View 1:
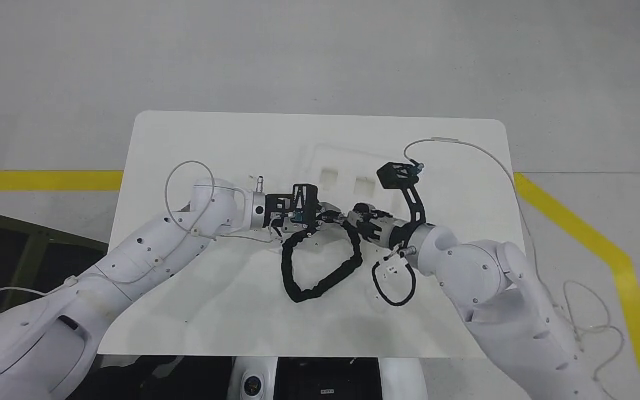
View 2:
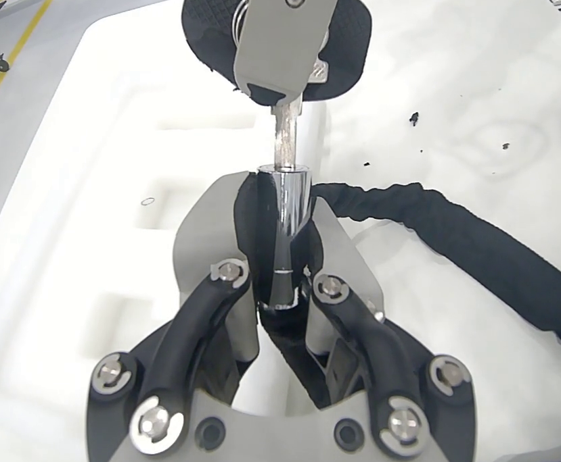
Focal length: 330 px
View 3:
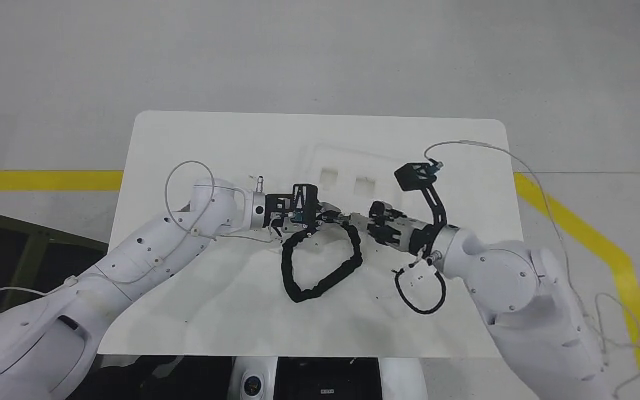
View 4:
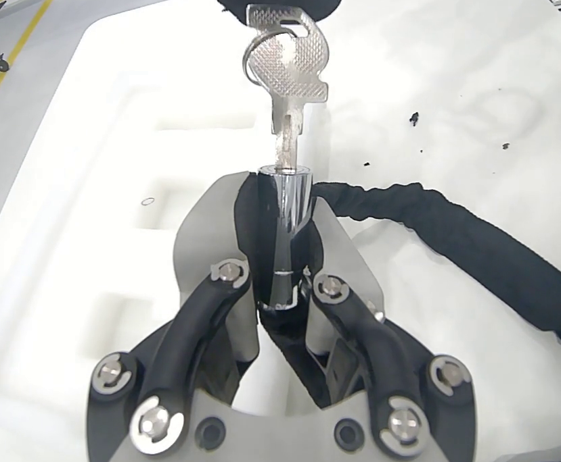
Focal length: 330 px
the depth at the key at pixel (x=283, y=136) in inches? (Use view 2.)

Approx. 4.2 inches

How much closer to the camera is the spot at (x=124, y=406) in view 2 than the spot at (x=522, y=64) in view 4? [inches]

8.3 inches

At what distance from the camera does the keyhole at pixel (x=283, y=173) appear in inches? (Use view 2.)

Approx. 4.2 inches

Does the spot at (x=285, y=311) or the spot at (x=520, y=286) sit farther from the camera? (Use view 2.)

The spot at (x=520, y=286)

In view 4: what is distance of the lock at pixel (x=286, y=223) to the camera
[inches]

Approx. 4.0 inches

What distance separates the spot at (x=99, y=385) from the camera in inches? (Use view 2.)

Approx. 2.8 inches

